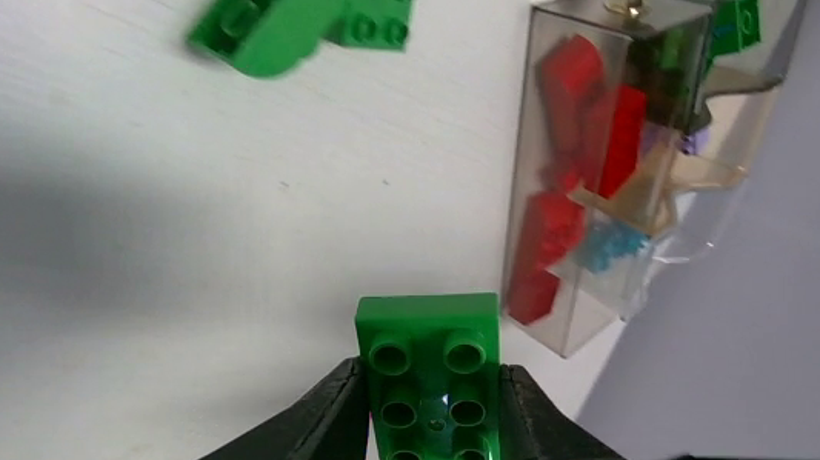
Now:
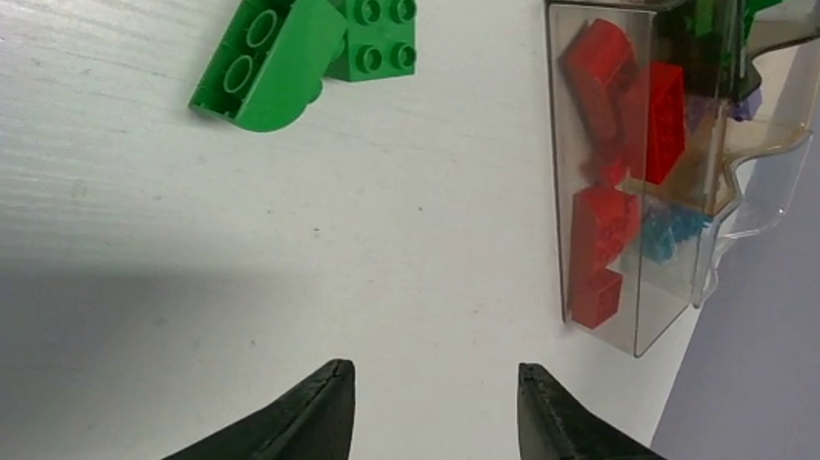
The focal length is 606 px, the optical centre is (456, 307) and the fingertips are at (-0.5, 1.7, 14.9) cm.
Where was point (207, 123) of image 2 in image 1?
[199, 59]
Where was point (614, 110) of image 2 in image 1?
[578, 122]
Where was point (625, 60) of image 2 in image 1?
[595, 78]
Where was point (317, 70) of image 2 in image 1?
[315, 29]
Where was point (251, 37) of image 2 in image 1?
out of view
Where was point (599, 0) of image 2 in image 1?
[581, 17]
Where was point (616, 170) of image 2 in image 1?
[571, 179]
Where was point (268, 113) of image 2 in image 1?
[261, 60]
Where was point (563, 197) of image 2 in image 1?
[518, 197]
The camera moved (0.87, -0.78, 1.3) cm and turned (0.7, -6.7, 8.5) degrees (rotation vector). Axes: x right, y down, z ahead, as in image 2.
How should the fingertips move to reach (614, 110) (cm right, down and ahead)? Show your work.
Match in image 1: (578, 122)
Lens distortion: small, but the parallax is too slight for a reliable depth
Depth by eye ≈ 31.2 cm
Right of the camera = (x - centre x) × depth / focal length = (614 - 456) × 31.2 / 606 = 8.1 cm
Down from the camera = (y - centre y) × depth / focal length = (110 - 307) × 31.2 / 606 = -10.1 cm
Offset = (right, down, depth) - fingertips = (8.1, -10.1, 31.2) - (-0.5, 1.7, 14.9) = (8.6, -11.8, 16.3) cm
Between the fingers? no
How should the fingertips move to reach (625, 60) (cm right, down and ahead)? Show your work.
Match in image 1: (595, 78)
Lens distortion: small, but the parallax is too slight for a reliable depth
Depth by eye ≈ 29.1 cm
Right of the camera = (x - centre x) × depth / focal length = (625 - 456) × 29.1 / 606 = 8.1 cm
Down from the camera = (y - centre y) × depth / focal length = (60 - 307) × 29.1 / 606 = -11.9 cm
Offset = (right, down, depth) - fingertips = (8.1, -11.9, 29.1) - (-0.5, 1.7, 14.9) = (8.6, -13.6, 14.2) cm
Between the fingers? no
